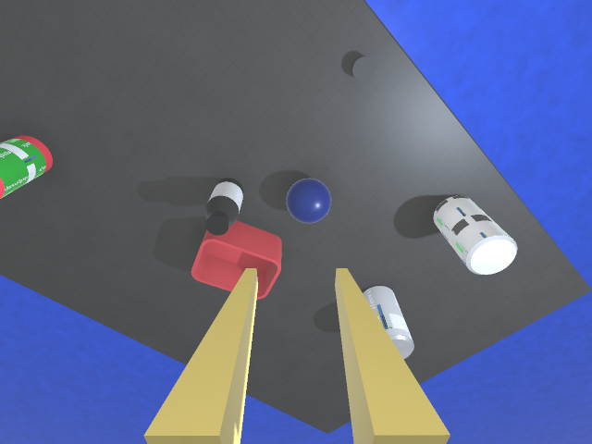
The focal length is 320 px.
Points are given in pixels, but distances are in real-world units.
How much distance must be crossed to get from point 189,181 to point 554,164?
57.40 inches

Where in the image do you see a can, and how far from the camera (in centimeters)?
[474, 236], 42.5 centimeters

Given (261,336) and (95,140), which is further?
(261,336)

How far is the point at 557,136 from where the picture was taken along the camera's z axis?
1.233 m

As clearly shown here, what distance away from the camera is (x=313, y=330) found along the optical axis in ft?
2.199

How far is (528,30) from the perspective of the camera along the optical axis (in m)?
1.048

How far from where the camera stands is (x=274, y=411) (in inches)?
86.02

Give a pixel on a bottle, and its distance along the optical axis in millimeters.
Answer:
(224,205), 424 millimeters

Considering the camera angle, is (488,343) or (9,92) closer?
(9,92)

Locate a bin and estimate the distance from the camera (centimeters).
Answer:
(233, 262), 57.0 centimeters

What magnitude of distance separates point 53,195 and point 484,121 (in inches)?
52.44

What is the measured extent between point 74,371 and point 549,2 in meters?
2.810

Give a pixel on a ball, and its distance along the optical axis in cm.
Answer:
(308, 201), 44.2 cm

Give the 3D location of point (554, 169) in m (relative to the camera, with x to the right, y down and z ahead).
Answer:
(1.053, -0.213, 1.304)

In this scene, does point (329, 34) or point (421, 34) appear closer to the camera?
point (329, 34)

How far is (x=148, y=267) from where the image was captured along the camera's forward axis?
57.6cm

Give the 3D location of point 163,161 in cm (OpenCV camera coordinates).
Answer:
(-19.7, -9.0, 47.4)

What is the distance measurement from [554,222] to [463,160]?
131.9 centimetres

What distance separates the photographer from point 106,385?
2.000 m

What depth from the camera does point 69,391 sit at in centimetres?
202.8

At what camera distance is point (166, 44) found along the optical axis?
0.397 metres
